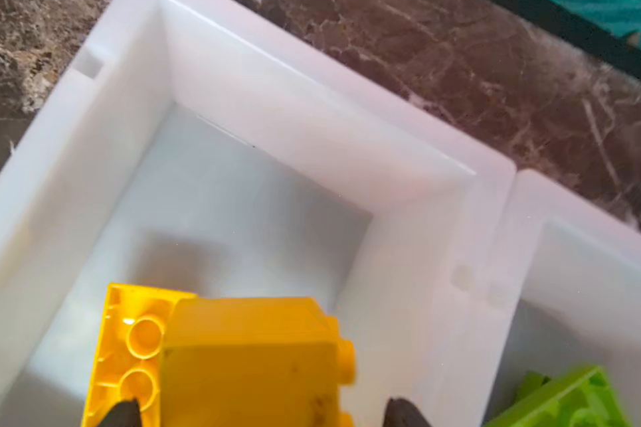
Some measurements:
Compared with the jaws, the yellow lego at [137, 308] is off to the left.
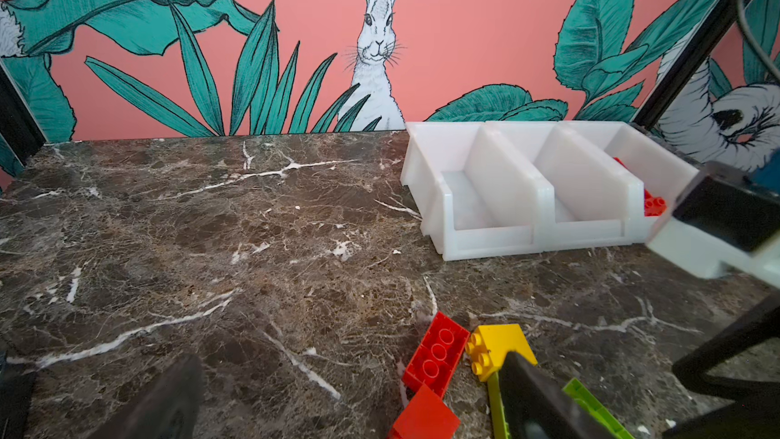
Compared with the jaws, the yellow brick at [494, 340] is off to the right.
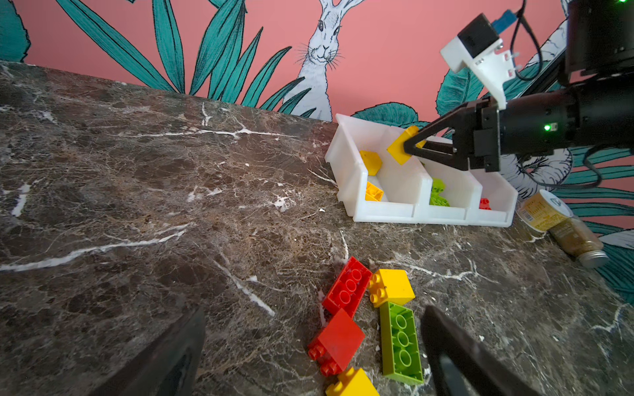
Compared with the jaws, the yellow square brick at [390, 287] is off to the right.
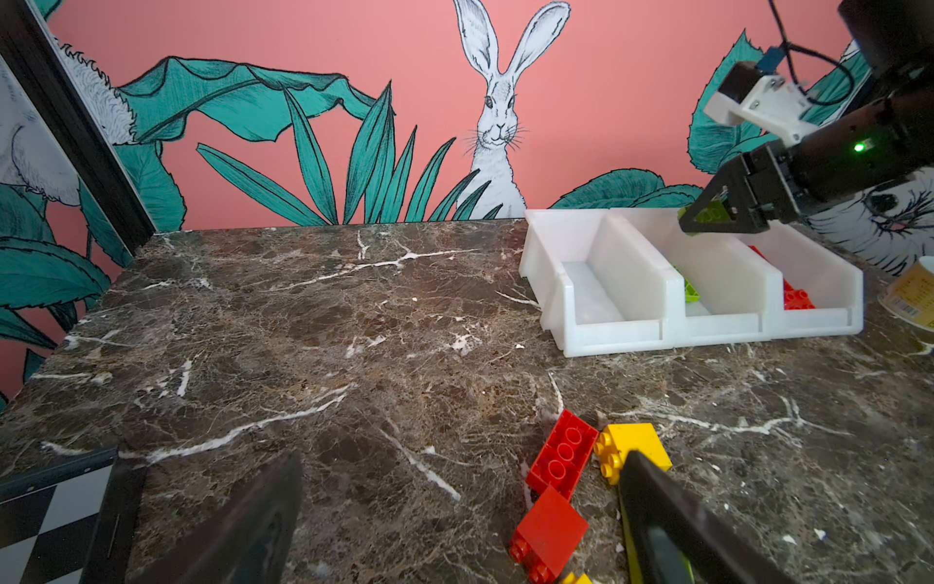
Compared with the jaws, the red studded plastic brick at [562, 459] is off to the right.
